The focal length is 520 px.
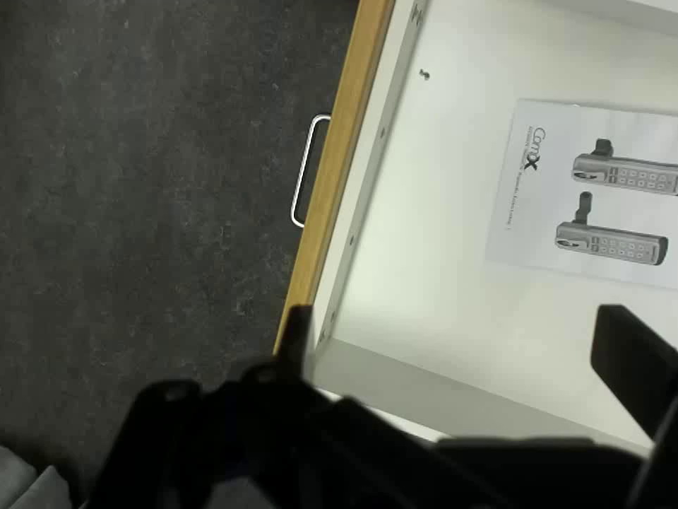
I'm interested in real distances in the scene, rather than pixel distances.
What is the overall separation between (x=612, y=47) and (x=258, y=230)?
103.9 centimetres

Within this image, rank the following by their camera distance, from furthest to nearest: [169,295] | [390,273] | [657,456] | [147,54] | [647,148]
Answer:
[169,295]
[147,54]
[390,273]
[647,148]
[657,456]

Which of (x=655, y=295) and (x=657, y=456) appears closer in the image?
(x=657, y=456)

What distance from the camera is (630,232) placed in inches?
17.13

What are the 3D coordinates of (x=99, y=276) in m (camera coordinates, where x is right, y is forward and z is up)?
(-0.684, 1.496, -0.064)

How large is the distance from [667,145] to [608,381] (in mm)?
341

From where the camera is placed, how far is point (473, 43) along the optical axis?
418mm

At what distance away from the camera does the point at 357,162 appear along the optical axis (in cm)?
39.7

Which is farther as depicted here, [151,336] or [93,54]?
[151,336]

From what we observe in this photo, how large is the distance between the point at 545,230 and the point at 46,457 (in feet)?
6.321

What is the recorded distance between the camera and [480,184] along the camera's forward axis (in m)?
0.451

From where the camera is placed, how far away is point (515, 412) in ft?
1.607

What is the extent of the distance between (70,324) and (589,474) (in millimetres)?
1722

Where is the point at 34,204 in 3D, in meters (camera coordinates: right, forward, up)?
(-0.845, 1.463, 0.138)

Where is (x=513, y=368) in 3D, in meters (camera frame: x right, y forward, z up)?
(0.168, 0.495, -0.110)

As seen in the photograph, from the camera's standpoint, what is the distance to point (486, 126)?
0.435m

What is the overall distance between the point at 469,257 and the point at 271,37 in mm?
907

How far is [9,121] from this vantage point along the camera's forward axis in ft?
4.569

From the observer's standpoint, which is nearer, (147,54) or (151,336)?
(147,54)

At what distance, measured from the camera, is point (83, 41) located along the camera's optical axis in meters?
1.278

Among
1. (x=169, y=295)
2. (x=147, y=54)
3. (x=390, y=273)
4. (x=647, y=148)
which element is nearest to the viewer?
(x=647, y=148)

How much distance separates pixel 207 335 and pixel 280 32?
82.8cm

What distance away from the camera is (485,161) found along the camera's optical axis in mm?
444
